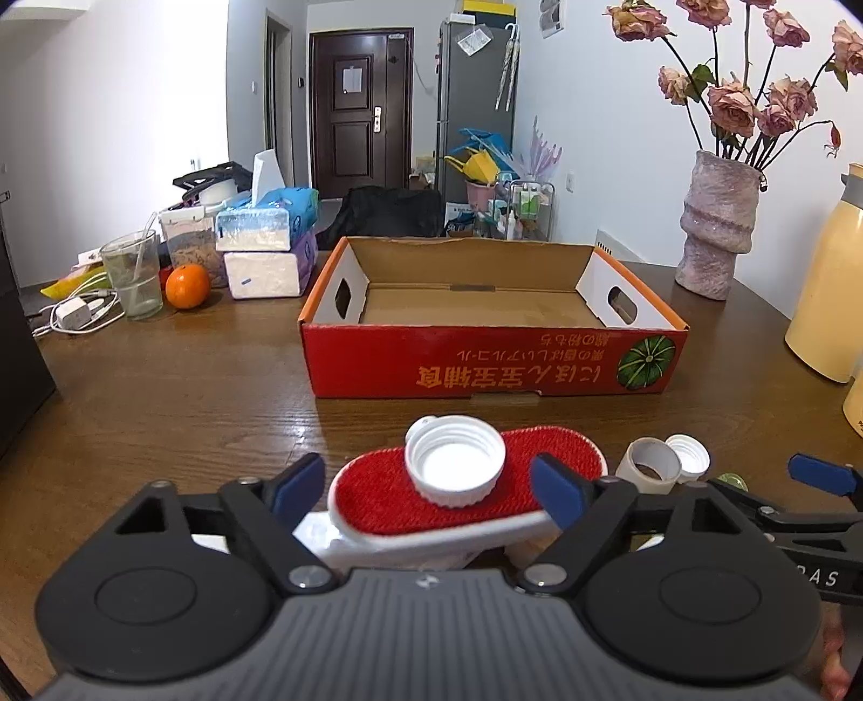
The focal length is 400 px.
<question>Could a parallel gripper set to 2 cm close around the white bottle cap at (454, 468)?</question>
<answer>No.</answer>
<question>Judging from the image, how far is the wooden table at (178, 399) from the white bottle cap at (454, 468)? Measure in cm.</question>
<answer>It's about 28.7 cm.</answer>
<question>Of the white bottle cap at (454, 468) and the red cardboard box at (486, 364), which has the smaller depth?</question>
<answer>The white bottle cap is the nearer one.</answer>
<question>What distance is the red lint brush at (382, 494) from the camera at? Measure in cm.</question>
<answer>The red lint brush at (382, 494) sits about 16.6 cm away.</answer>
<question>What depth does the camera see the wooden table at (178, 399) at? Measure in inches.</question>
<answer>Estimated at 12.5 in.</answer>
